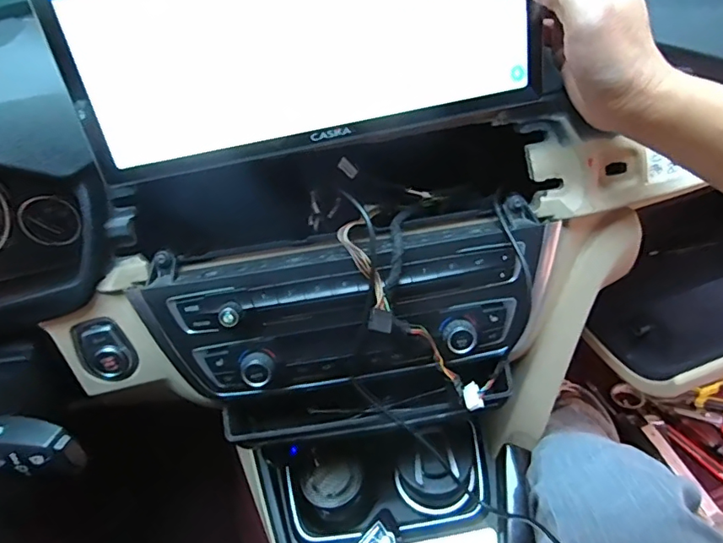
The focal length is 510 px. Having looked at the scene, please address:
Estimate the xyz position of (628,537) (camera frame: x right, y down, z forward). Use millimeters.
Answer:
(179, 177, 342)

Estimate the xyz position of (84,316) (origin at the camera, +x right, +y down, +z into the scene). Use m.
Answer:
(-0.224, 0.036, 0.416)

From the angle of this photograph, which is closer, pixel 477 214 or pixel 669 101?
pixel 669 101

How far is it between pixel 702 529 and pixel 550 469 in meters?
0.102

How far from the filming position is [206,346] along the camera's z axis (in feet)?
1.366

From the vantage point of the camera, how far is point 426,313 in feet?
1.360

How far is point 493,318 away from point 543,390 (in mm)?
117

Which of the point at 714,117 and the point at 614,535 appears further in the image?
the point at 614,535

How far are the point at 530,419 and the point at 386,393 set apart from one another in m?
0.148

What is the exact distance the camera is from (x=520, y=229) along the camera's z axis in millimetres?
398

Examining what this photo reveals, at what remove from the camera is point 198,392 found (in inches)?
17.61

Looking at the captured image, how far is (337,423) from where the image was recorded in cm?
45.2

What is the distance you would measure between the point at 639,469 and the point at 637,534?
0.060m

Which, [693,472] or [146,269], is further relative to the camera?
[693,472]

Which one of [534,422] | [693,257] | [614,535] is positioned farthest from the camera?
[693,257]

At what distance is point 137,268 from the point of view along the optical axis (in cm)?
41.0

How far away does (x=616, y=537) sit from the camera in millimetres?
345

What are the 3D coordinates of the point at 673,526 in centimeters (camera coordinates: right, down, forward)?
(21.0, 17.1, 34.4)

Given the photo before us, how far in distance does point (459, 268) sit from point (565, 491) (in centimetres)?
18.0

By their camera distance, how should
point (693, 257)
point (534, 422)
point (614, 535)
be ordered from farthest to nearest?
point (693, 257), point (534, 422), point (614, 535)

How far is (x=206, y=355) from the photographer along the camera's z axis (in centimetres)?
41.8

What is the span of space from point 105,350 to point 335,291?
0.201 metres

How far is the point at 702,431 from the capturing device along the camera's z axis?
0.840 m
